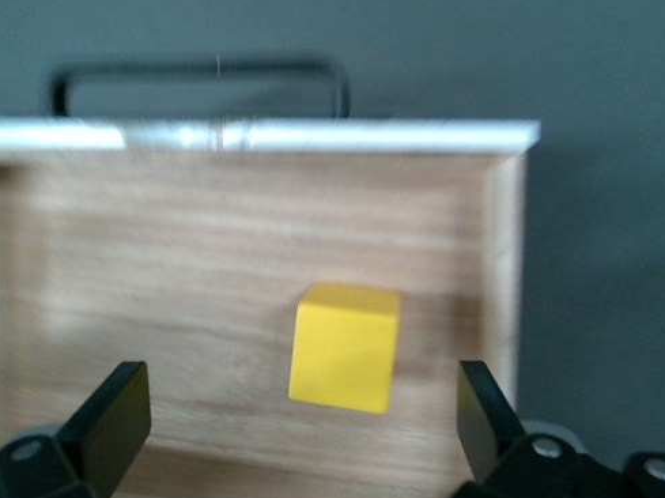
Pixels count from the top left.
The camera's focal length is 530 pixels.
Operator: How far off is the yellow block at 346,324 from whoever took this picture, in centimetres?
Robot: Approximately 26.8 centimetres
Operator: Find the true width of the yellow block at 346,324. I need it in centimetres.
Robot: Approximately 5.1 centimetres
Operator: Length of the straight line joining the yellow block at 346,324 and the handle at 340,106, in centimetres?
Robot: Approximately 18.1 centimetres
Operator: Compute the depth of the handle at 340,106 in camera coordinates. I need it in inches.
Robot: Approximately 15.4 inches
